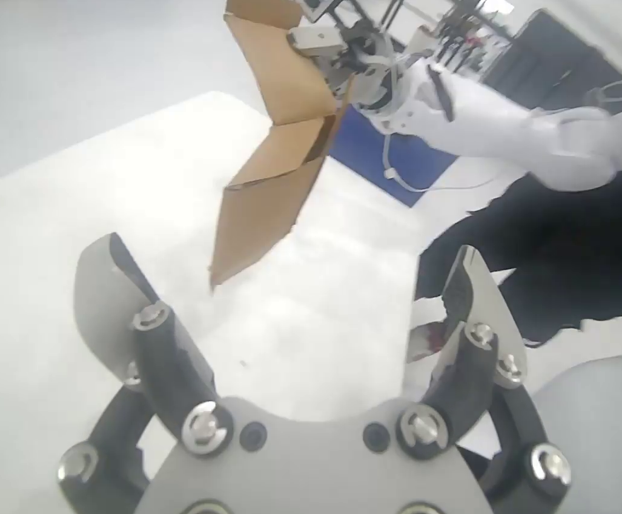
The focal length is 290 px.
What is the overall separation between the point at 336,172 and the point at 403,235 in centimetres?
20.9

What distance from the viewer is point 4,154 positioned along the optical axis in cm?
109.2

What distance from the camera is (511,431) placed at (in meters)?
0.07

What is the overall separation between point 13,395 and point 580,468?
54.2 cm

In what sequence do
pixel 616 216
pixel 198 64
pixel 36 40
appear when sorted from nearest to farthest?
pixel 616 216 < pixel 36 40 < pixel 198 64

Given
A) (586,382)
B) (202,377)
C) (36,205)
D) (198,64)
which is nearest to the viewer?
(202,377)

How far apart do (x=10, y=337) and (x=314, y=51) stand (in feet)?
1.25

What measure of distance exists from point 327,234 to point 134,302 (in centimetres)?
45.7

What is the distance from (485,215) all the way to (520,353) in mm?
896

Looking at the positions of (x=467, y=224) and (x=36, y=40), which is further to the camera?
(x=36, y=40)

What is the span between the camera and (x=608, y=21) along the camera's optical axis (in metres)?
3.95

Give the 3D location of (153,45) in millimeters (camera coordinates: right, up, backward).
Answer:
(-1157, 1542, -1966)

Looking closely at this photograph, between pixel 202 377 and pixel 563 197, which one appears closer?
pixel 202 377

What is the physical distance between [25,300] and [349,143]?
27.98 inches

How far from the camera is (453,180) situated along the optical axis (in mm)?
2621

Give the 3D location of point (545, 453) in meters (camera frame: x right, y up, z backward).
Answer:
(0.055, -0.046, -0.065)

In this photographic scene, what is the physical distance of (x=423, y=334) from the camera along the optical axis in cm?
127.2

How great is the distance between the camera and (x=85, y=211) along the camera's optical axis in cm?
37.0

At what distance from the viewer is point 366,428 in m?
0.06

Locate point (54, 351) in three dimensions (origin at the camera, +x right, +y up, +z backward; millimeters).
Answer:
(-249, -92, -278)

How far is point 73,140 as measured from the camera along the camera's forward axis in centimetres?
126.9

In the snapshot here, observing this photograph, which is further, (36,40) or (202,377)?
(36,40)

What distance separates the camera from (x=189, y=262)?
38.9 centimetres
